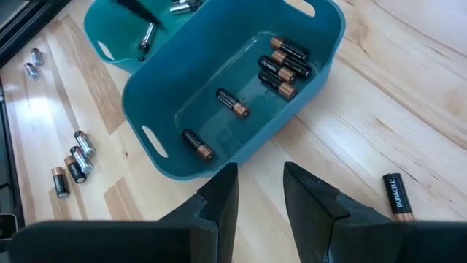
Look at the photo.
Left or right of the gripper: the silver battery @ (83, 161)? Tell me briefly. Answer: Left!
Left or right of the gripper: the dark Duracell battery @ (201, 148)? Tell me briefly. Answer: Left!
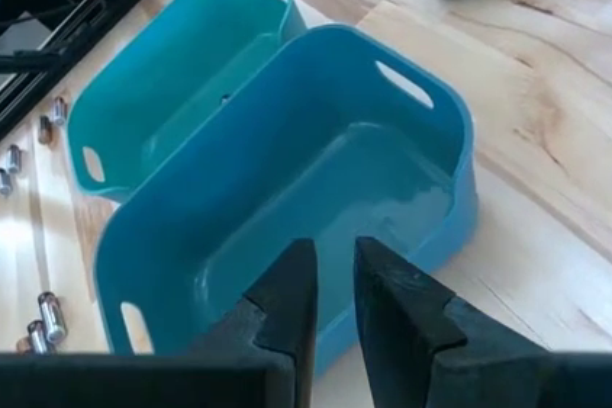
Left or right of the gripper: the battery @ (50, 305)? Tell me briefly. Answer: Left!
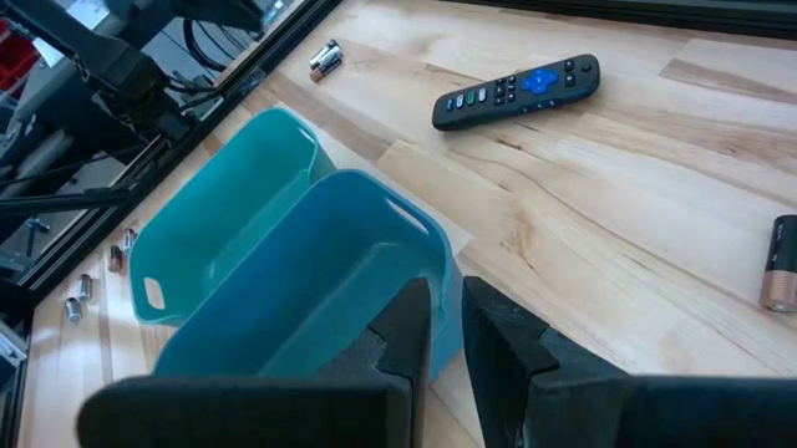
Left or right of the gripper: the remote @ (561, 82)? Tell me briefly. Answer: Right!
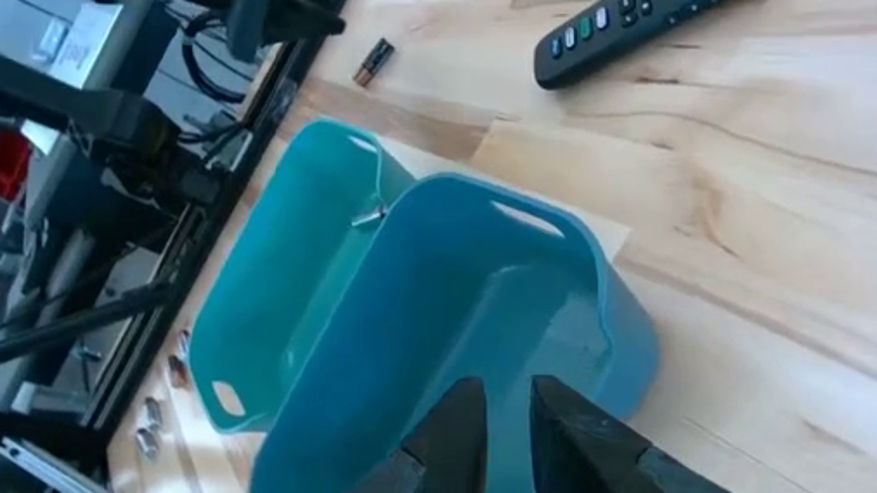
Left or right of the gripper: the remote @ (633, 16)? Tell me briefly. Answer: Right!
